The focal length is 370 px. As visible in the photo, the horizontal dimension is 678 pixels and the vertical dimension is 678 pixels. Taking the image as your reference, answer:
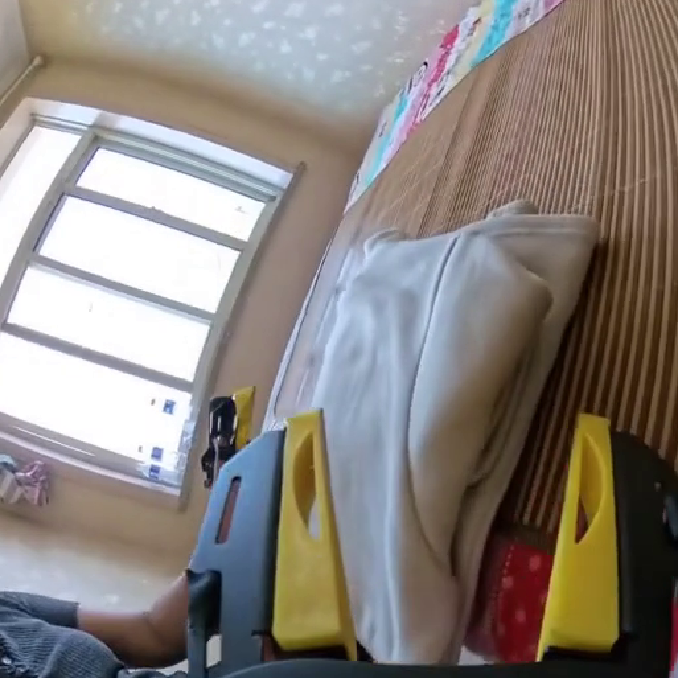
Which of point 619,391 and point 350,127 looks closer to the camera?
point 619,391

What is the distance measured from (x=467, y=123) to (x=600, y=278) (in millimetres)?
528

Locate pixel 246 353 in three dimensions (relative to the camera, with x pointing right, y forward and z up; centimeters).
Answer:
(-50.7, 204.3, -6.6)

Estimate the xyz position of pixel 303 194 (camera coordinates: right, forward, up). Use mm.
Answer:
(-244, 2249, 875)

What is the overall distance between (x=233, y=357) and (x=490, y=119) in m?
1.768

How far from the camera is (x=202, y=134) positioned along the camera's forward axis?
2135 millimetres

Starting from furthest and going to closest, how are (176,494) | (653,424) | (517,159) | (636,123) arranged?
(176,494), (517,159), (636,123), (653,424)

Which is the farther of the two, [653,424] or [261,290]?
[261,290]

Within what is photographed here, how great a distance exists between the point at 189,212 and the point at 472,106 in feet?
6.912

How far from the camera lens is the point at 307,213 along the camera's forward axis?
223.7 cm

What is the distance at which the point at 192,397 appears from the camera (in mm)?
2058

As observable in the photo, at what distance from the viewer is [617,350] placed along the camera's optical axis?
0.167m

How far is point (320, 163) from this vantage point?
2300 mm

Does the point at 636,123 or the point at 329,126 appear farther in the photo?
the point at 329,126

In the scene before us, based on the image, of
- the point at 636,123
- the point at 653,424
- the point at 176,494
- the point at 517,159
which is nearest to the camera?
the point at 653,424

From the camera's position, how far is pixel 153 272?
218.8 cm

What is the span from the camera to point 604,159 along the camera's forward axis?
0.234m

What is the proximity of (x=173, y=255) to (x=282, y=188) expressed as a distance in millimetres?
781

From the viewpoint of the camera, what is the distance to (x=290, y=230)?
219.9cm

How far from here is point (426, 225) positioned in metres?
0.564

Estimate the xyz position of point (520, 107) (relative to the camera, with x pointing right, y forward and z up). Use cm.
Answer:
(22.1, 42.9, 33.5)

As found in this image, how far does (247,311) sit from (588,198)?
6.448 feet

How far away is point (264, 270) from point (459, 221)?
70.29 inches
